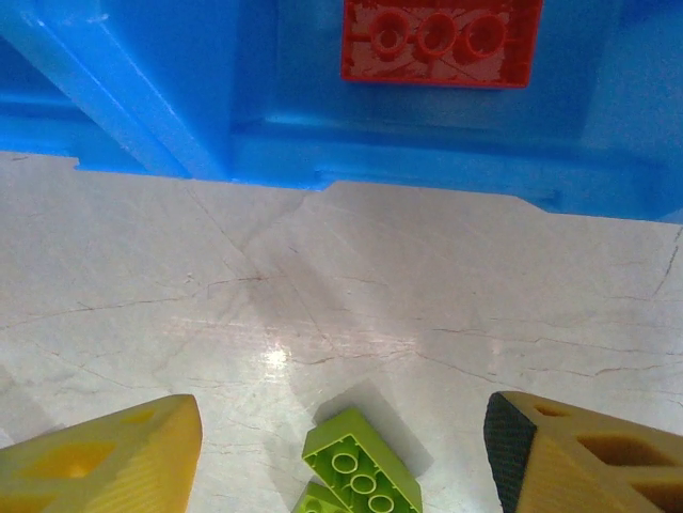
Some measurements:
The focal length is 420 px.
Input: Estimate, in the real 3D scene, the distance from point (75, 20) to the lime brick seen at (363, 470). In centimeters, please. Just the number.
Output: 21.3
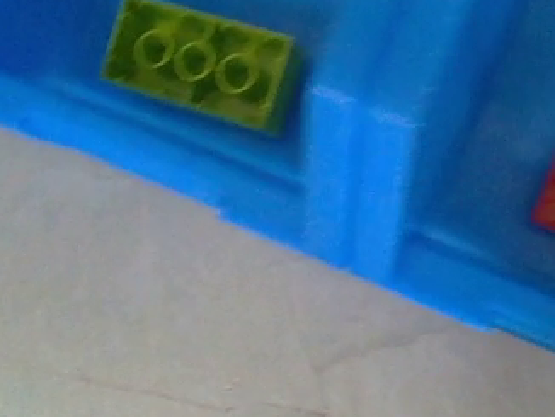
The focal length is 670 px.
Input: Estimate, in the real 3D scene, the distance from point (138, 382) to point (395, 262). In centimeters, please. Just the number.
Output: 13.3
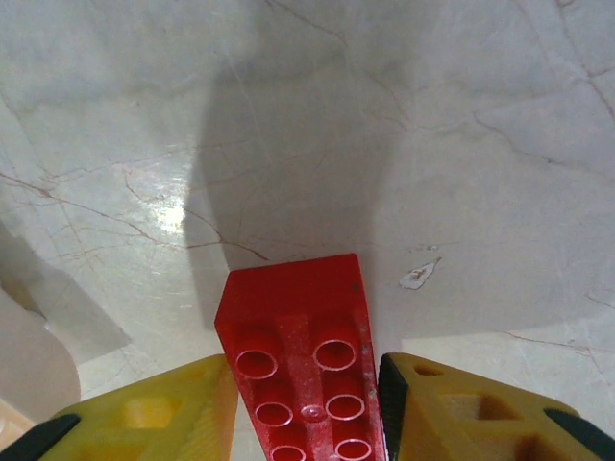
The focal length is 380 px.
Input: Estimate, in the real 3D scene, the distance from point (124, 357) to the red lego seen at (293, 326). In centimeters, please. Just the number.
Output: 6.1
